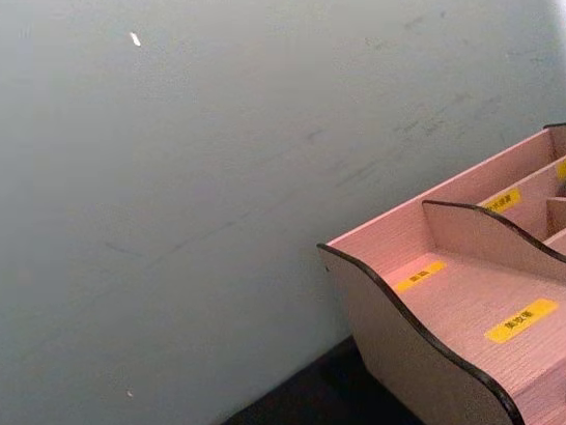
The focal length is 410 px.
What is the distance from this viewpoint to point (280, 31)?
1.428ft

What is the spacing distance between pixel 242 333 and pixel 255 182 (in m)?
0.173

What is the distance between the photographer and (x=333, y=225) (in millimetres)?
490

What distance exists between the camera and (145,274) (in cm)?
41.8

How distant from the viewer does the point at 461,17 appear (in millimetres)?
518

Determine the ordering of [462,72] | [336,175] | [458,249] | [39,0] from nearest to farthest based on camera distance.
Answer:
[39,0] < [458,249] < [336,175] < [462,72]

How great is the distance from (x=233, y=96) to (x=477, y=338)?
0.320 metres

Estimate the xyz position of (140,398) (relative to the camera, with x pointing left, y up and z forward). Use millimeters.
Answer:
(155, -202, 435)

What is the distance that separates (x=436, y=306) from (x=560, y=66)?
438mm

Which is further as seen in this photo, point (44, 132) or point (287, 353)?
point (287, 353)

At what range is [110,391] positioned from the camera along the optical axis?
42.2 centimetres

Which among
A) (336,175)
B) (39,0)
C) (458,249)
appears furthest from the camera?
(336,175)

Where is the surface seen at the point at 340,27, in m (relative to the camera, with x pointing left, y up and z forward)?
(-0.064, 0.208, 0.460)

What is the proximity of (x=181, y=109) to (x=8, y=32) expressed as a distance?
16.2cm

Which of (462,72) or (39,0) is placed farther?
(462,72)

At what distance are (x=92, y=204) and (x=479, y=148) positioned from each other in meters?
0.484

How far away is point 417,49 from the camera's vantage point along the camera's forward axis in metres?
0.500

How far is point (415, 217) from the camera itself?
1.479 feet

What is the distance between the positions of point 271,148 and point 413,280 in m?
0.206

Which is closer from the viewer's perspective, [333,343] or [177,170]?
[177,170]

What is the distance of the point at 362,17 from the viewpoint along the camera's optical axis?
0.468 metres

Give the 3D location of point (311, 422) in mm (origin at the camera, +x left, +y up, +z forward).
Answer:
(-30, -225, 437)

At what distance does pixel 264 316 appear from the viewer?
1.560 feet
